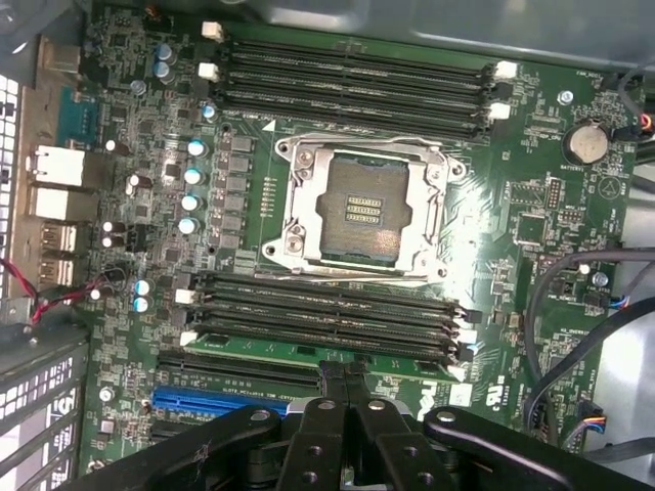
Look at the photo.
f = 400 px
Depth to the point at x=235, y=382, please. (Unit: millimeters) Number only. -> 226
So how far away from us is the ram at x=316, y=352 in this picture? (Unit: millimeters) Number only. -> 214
Estimate the distance between the camera and the point at x=314, y=37. (Unit: millimeters) Number only. -> 213
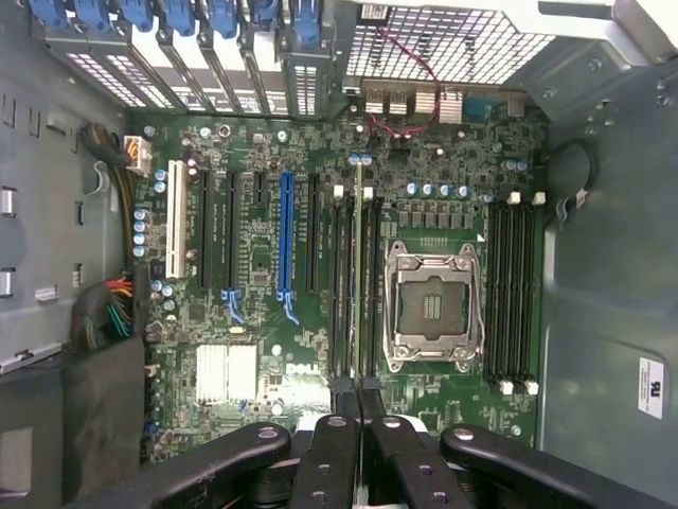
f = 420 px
Depth to the CPU socket at x=433, y=308, please. (Unit: millimeters) Number only. -> 330
So how far away from us is the point at x=252, y=89 in this picture? (Unit: millimeters) Number only. -> 269
Estimate the distance between the camera and the point at x=381, y=86. (Unit: millimeters) Number only. -> 301
